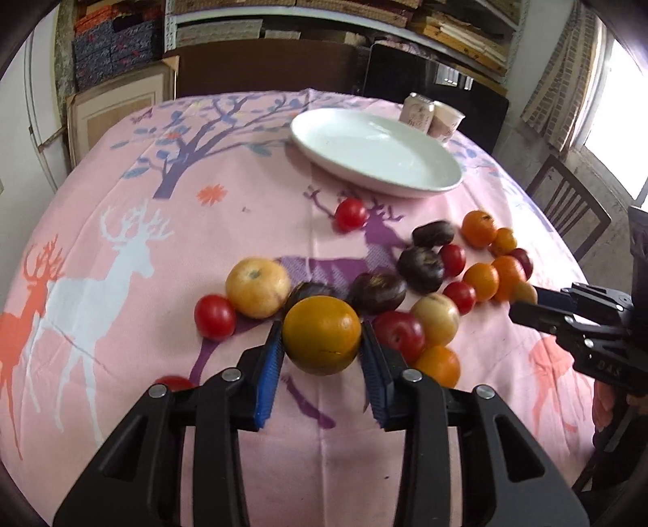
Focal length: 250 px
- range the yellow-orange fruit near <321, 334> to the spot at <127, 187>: 30.0 cm.
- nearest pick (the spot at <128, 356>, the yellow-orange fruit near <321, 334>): The yellow-orange fruit near <321, 334>.
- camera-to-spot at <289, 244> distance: 21.3 cm.
